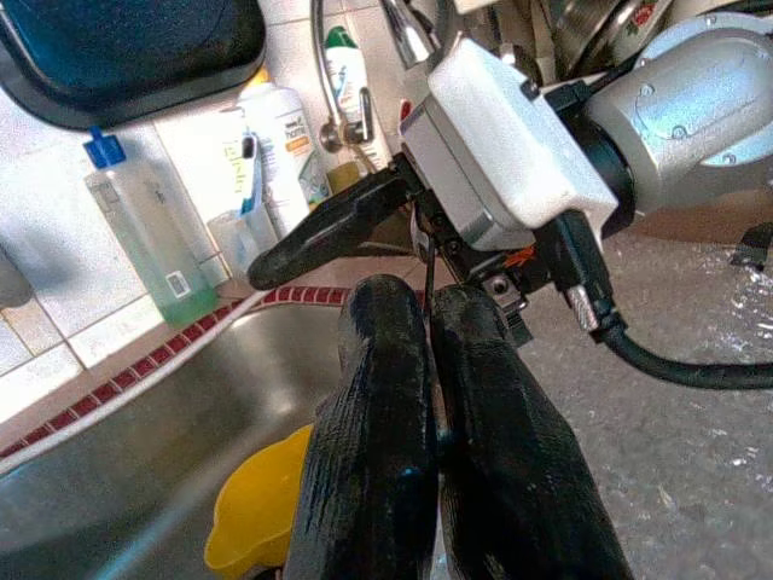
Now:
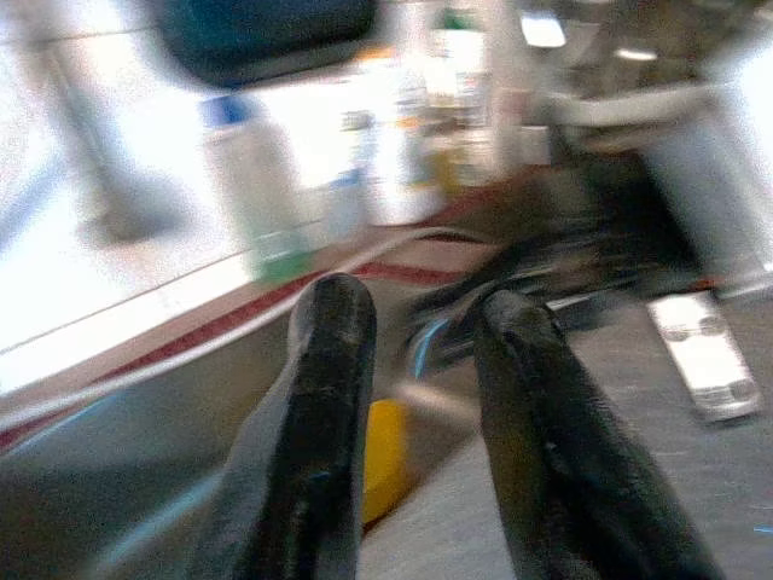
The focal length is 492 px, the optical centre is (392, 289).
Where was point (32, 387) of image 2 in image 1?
out of view
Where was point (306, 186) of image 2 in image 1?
[200, 220]
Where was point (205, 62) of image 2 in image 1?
[72, 105]
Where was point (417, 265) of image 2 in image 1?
[325, 286]
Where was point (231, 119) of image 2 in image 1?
[109, 161]
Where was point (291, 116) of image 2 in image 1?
[177, 150]
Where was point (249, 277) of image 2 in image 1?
[154, 321]
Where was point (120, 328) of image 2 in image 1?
[11, 398]
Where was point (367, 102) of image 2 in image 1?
[255, 128]
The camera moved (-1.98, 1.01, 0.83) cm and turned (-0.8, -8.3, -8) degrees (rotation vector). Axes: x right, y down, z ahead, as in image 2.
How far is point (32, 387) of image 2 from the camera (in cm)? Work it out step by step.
Match in image 1: out of view, so can't triangulate
Depth ≈ 44.3 cm
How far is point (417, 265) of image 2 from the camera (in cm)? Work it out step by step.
Match in image 1: (325, 286)
Lens distortion: small
Corrected for the turn = (325, 286) rotated by (0.8, 8.3, 8) degrees = (398, 275)
Shift in x = 398 − 417 = -19 px
Pixels from centre = 398 − 392 = 6 px
Depth = (focal length × move right − pixels from centre × move ahead) / shift = (492 × (-1.98) − 6 × 0.83) / (-19) = (-974.16 − 4.98) / (-19) = -979.14 / (-19) = 51.5 cm
